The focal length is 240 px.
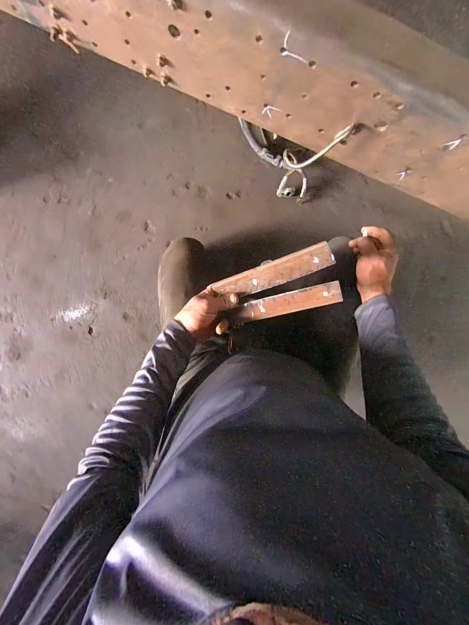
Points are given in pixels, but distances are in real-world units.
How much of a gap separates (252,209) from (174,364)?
1.912ft

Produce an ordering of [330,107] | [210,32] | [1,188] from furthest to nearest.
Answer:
[1,188] > [330,107] > [210,32]

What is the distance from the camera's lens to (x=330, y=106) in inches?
16.63

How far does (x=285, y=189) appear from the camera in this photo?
75.1 cm

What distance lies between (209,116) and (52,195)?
0.551 m

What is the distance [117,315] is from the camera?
748 mm

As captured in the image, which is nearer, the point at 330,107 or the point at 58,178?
the point at 330,107

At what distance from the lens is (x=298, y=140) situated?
52.3 centimetres

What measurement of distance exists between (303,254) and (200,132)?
24.95 inches

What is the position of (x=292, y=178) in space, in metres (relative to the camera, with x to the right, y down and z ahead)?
(0.179, -0.427, 0.751)

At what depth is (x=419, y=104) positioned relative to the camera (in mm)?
372

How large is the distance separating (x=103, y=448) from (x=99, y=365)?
47.4cm

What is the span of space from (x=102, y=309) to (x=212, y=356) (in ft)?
1.508

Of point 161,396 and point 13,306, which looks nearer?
point 161,396

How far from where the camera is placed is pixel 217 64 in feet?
1.352

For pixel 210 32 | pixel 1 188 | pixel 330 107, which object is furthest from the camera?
pixel 1 188

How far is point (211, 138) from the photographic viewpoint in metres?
0.756

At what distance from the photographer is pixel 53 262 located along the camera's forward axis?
0.717 metres

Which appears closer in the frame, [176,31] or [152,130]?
[176,31]

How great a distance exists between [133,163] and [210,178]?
0.245m

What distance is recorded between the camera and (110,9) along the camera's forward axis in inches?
14.68

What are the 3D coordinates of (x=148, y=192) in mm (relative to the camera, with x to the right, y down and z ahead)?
(-273, -384, 741)

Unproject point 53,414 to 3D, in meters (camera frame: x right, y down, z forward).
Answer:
(-0.568, 0.314, 0.753)
